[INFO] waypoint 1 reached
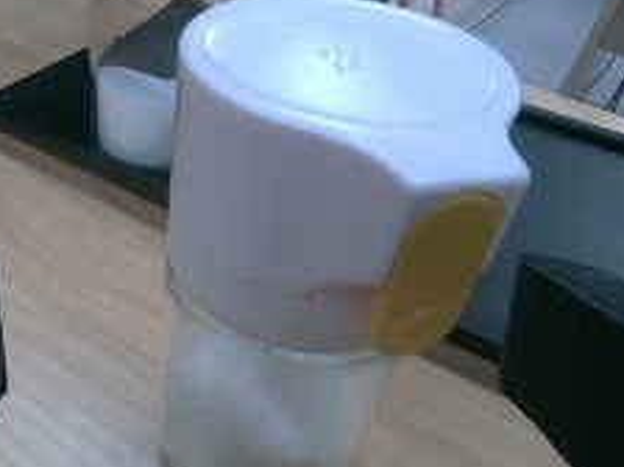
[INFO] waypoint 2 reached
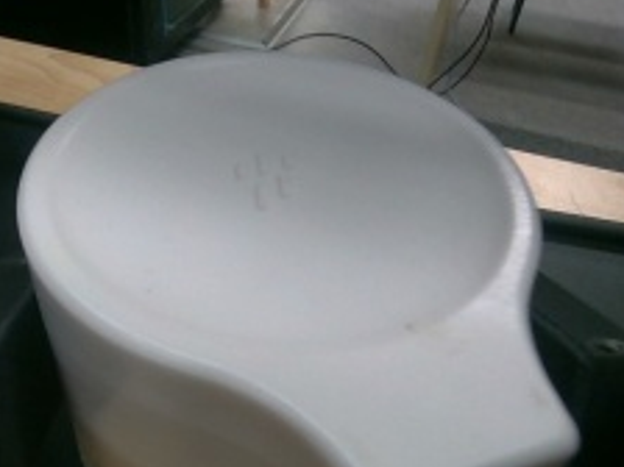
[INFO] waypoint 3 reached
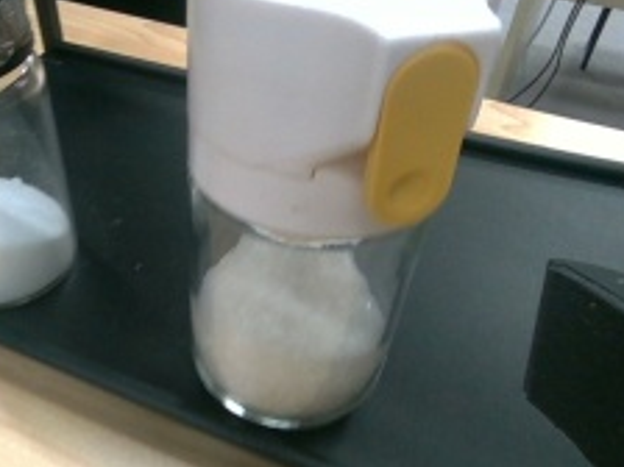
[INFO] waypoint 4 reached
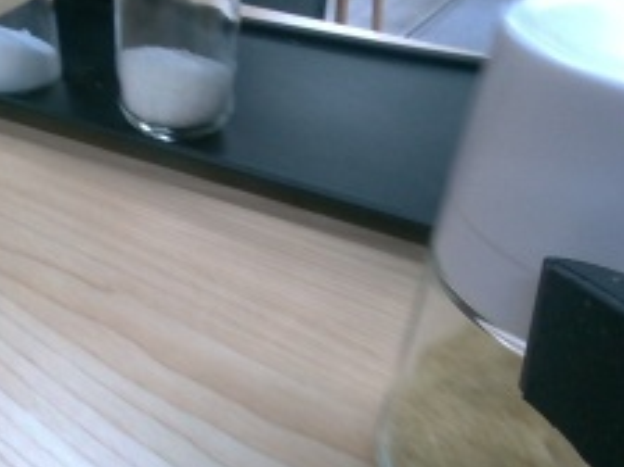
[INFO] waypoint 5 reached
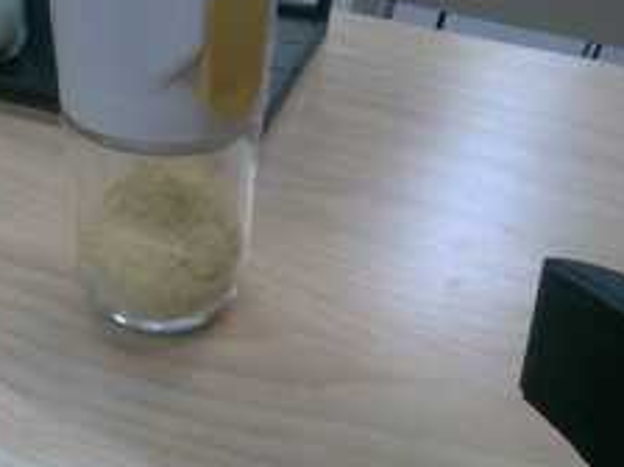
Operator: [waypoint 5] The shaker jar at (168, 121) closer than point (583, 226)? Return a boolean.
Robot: True
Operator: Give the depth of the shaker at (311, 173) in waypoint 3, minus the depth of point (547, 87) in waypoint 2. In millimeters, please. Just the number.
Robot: -1555
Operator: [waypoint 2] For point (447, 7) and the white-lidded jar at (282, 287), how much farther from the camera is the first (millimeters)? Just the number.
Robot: 1336
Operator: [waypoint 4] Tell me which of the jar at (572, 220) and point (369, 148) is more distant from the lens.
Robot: point (369, 148)
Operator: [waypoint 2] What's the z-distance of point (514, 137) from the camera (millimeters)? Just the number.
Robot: 1503
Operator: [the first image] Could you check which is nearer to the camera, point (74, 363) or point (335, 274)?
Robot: point (335, 274)
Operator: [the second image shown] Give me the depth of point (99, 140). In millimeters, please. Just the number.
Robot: 61
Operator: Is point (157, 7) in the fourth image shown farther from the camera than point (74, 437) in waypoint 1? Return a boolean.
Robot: True
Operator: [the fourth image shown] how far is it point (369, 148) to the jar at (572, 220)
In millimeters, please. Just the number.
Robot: 216
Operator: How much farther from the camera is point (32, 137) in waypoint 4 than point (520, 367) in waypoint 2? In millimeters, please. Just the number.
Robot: 265
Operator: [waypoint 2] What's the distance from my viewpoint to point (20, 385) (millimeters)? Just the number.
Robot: 66
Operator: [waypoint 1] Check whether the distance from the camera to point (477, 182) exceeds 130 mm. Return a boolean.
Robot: False
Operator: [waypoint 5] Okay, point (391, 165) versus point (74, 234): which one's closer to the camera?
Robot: point (74, 234)
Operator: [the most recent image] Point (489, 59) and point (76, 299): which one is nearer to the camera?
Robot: point (76, 299)
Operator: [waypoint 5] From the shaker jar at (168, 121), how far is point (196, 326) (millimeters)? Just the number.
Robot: 91
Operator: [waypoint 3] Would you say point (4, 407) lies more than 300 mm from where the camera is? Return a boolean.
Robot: False
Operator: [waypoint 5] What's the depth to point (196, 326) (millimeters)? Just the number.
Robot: 215
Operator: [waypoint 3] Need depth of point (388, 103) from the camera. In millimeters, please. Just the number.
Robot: 95
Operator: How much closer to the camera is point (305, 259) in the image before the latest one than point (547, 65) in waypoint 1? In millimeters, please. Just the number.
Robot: 1896
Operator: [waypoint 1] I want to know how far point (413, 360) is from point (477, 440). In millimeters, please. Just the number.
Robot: 34
